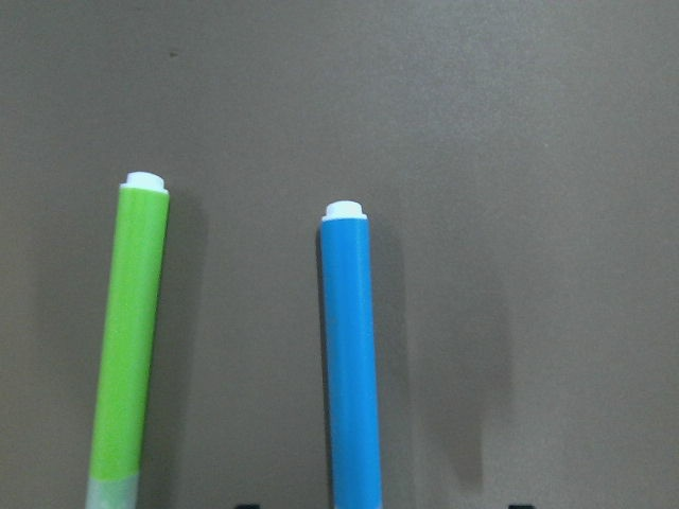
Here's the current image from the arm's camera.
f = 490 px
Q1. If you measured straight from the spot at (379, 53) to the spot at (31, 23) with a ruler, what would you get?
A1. 12.3 centimetres

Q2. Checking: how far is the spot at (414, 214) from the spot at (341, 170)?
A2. 2.9 centimetres

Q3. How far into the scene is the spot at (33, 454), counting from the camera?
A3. 16.5 centimetres

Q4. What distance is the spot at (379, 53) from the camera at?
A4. 17.0 centimetres

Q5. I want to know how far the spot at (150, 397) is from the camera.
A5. 16.5 centimetres

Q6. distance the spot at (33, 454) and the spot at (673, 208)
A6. 23.3 centimetres

